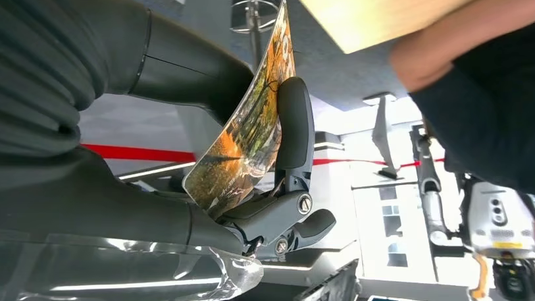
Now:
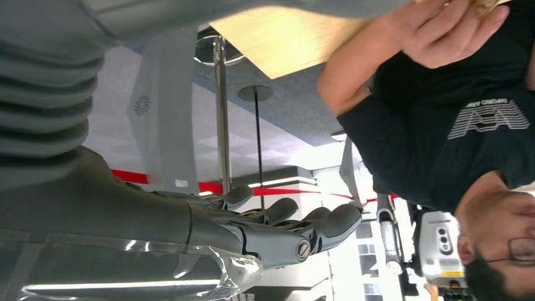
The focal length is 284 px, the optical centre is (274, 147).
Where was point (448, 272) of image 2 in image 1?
[500, 243]
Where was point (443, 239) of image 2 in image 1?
[497, 210]
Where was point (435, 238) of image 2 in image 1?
[487, 209]
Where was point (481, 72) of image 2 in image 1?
out of view
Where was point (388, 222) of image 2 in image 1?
[434, 192]
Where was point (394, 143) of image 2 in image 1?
[481, 121]
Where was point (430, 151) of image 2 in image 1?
[524, 128]
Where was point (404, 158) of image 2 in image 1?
[492, 137]
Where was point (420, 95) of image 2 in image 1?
[513, 63]
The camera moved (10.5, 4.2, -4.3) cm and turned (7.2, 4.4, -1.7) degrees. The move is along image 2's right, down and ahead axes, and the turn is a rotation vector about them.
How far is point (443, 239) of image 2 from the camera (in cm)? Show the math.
In image 1: (497, 210)
Lens distortion: small
Without the rotation = (497, 210) rotated by (-7.2, -4.4, 1.7) degrees = (469, 250)
Parallax in x = 469 - 443 = 26 px
Pixels from centre = 469 - 274 = 195 px
Depth = (focal length × move right - pixels from centre × move ahead) / parallax = (284 × 10.5 - 195 × (-4.3)) / 26 = (2982 - (-838.5)) / 26 = 3820.5 / 26 = 146.9 cm
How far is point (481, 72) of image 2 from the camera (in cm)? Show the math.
In image 1: out of view, so can't triangulate
Depth by eye ≈ 65.8 cm
